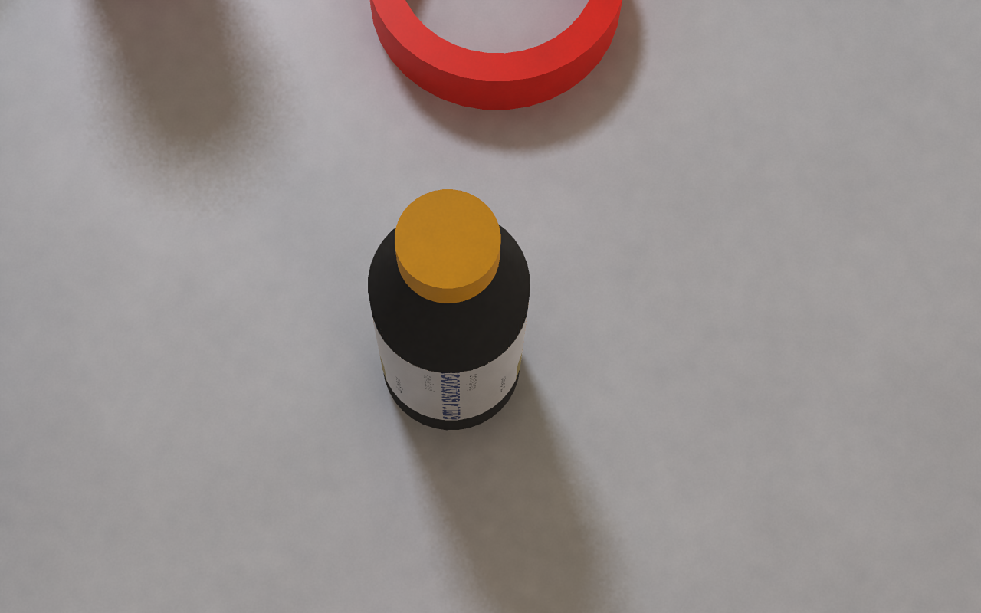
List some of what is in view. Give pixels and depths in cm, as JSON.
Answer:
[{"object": "bottle", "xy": [449, 310], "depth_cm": 42.5}]

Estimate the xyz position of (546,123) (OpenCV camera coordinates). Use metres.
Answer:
(0.021, -0.070, 0.563)

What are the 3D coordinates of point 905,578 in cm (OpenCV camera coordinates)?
(14.5, 9.5, 51.0)

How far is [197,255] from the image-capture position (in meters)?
0.544

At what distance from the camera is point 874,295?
54.3 centimetres

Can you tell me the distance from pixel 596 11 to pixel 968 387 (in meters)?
0.195

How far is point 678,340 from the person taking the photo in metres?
0.536

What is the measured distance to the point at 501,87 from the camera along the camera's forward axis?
547 millimetres

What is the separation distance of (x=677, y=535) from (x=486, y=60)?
0.614 ft

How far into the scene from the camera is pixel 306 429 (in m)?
0.523

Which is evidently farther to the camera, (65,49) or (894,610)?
(65,49)

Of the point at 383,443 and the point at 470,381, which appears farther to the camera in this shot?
the point at 383,443

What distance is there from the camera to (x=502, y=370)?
0.474 meters

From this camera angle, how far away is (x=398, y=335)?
1.441 feet

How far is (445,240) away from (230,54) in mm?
198

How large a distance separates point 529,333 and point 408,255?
5.27 inches

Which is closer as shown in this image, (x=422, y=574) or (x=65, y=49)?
(x=422, y=574)

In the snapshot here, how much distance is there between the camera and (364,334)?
0.535 meters
